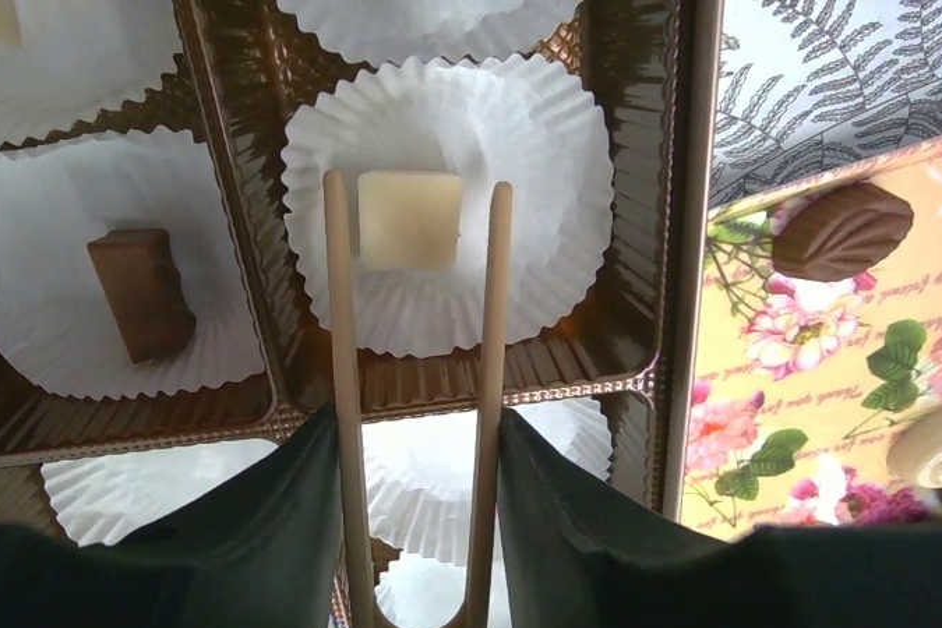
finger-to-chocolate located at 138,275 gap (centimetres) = 8.6
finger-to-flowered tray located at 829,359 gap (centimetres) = 14.9
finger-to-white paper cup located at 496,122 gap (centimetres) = 7.9
